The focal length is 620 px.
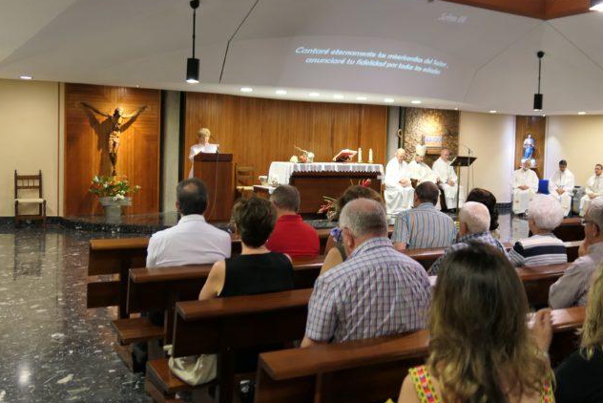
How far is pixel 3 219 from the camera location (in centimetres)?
1023

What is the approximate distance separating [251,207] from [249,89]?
7.53m

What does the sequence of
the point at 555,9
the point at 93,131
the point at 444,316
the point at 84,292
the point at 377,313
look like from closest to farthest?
the point at 444,316 < the point at 377,313 < the point at 84,292 < the point at 555,9 < the point at 93,131

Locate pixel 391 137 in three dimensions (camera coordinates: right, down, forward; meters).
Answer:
(1.93, -1.35, 13.08)

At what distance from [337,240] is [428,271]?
57cm

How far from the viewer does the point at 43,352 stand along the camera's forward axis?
421 centimetres

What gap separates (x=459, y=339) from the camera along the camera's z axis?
1.37 meters

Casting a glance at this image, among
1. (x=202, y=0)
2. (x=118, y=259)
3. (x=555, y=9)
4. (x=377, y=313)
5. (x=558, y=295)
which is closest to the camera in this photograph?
(x=377, y=313)

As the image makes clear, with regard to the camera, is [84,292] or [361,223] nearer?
[361,223]

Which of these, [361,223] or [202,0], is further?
[202,0]

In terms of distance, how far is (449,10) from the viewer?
27.9ft

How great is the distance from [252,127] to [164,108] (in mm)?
1655

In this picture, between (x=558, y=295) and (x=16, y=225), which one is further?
(x=16, y=225)

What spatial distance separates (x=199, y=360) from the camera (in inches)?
111

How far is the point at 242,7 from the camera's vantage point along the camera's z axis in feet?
25.1

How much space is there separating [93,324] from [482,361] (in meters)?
4.00

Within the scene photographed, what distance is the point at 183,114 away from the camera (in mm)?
11088

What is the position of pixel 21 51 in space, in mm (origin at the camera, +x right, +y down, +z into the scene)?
(-2892, -1574, 6789)

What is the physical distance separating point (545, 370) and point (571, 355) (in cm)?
30

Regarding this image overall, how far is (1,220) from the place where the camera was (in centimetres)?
1020

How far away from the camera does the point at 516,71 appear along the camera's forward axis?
10.2 meters

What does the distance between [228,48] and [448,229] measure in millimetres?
5242

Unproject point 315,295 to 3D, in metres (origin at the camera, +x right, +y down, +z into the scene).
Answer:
(0.05, 0.33, 2.21)
